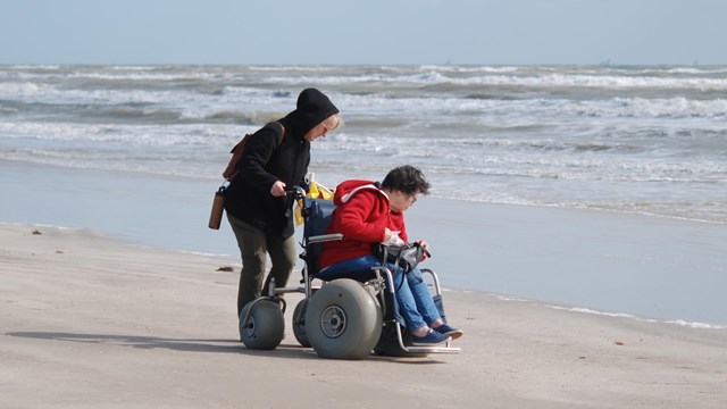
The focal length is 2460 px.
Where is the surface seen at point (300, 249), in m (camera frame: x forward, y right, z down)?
(20.67, -0.53, 0.38)

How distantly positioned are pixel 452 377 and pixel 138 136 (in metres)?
44.3

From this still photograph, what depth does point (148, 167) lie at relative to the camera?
39.0 metres

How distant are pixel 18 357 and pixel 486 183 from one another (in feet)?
75.3

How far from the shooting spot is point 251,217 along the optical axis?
41.7 feet

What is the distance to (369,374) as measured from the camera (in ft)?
36.6

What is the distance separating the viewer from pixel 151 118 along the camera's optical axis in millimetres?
72187

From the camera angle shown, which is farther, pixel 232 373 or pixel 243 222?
pixel 243 222

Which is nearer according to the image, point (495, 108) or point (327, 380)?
point (327, 380)

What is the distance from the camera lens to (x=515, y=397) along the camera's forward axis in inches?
406

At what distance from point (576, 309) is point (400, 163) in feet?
82.1

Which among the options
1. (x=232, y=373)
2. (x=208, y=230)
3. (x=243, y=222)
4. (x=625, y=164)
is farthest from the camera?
(x=625, y=164)

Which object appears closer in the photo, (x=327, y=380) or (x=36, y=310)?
(x=327, y=380)

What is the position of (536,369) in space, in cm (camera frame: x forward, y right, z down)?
(1177, 83, 79)

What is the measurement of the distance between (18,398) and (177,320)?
486 centimetres

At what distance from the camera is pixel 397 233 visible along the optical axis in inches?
481

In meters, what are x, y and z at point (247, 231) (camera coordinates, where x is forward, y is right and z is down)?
(12.79, -0.60, 0.14)

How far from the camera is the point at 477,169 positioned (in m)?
37.9

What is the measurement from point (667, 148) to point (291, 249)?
3318 centimetres

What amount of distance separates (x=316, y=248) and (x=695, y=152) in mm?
31600

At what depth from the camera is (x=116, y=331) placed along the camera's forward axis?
43.2ft

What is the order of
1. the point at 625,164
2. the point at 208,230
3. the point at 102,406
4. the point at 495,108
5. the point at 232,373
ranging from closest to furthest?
1. the point at 102,406
2. the point at 232,373
3. the point at 208,230
4. the point at 625,164
5. the point at 495,108

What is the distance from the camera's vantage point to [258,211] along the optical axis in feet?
41.6
